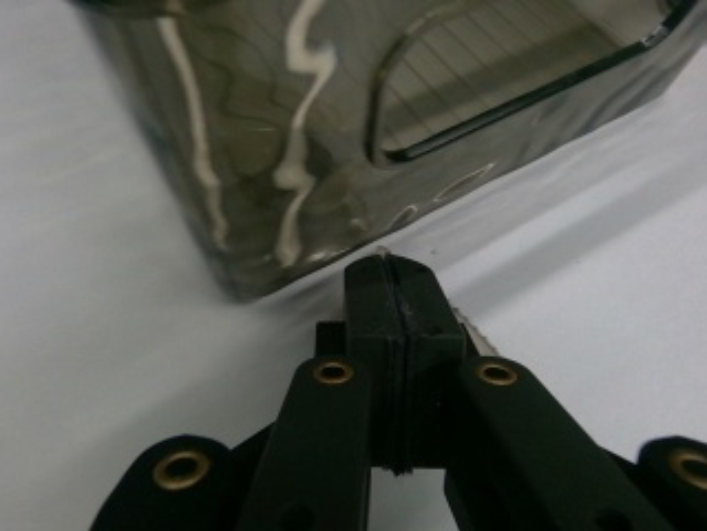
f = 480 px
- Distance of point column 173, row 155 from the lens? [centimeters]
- 6.9 centimeters from the camera.
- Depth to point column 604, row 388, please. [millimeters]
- 112 millimeters.
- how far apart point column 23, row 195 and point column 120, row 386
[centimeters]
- It comes to 6.4 centimeters.
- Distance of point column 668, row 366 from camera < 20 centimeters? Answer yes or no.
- Yes.
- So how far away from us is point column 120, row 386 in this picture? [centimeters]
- Roughly 10.8 centimeters from the viewpoint.
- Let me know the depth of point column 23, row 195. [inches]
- It's about 5.1 inches away.
